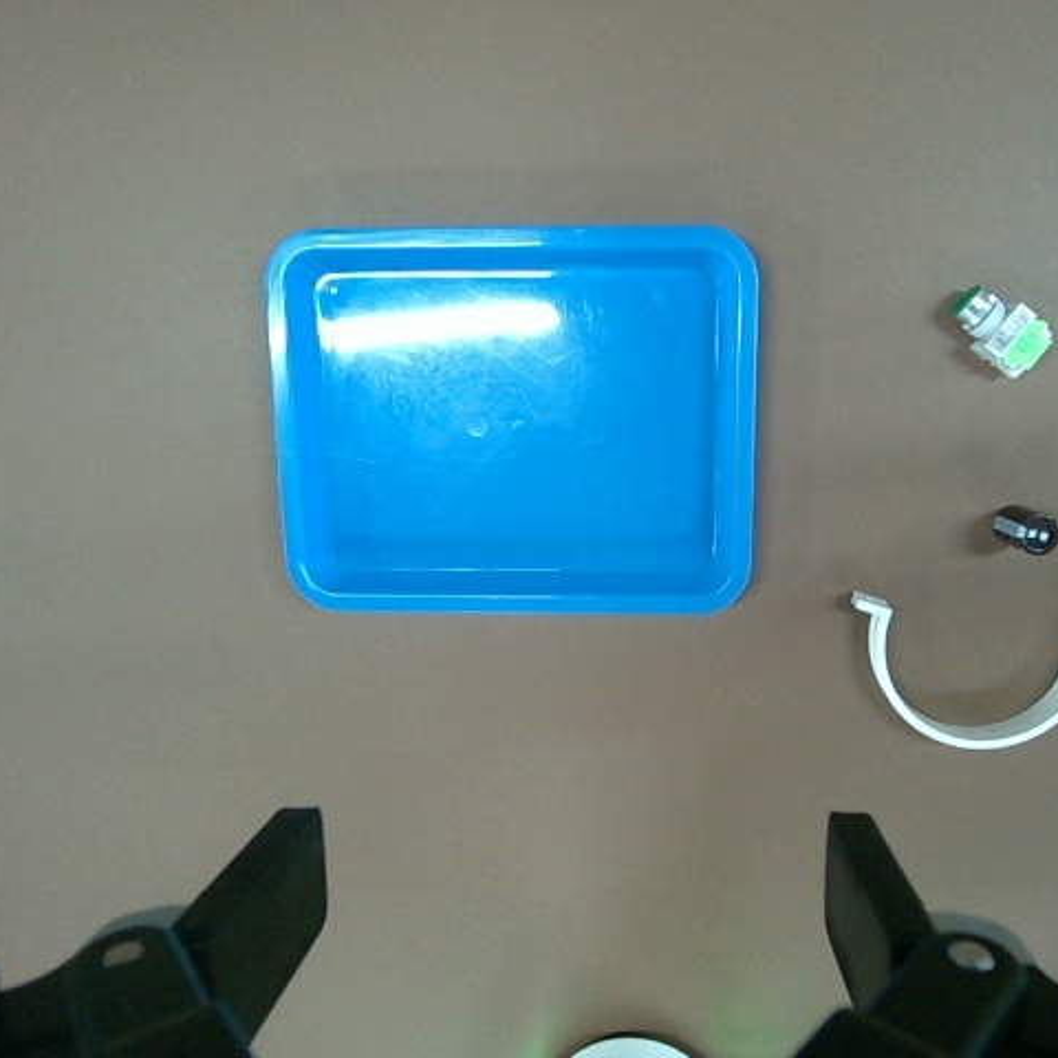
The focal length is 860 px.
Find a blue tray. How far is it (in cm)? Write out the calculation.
Pixel: (516, 406)
Endpoints: (276, 419), (754, 419)
Size in pixels = 754 - 276 = 478 px
Real size ≈ 33.0 cm
Distance = focal length * real size / size in pixels = 860 * 33.0 / 478 = 59.4 cm
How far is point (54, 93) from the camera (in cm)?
57.7
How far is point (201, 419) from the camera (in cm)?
61.9
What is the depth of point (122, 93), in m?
0.576
